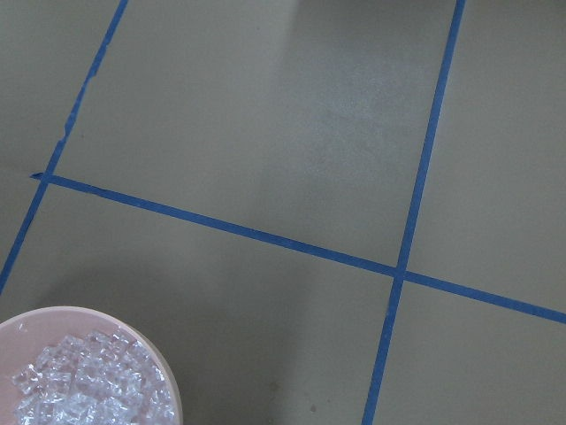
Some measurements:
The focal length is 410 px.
**camera distance: the spot at (29, 369) less than the spot at (164, 113)? Yes or no?**
Yes

**camera distance: the spot at (83, 346) less than the spot at (394, 184)? Yes or no?**
Yes

**camera distance: the spot at (523, 389) less than the spot at (283, 77)? Yes or no?**
Yes

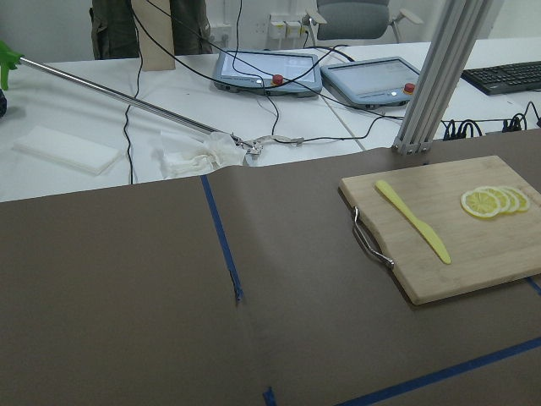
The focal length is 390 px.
**camera distance: the spot at (85, 90) less than the spot at (134, 238)? Yes or no?**
No

**camera distance: the spot at (44, 204) less than the spot at (308, 14)? Yes or no?**
Yes

**camera distance: the spot at (103, 341) less than the spot at (499, 128)? Yes or no?**
Yes

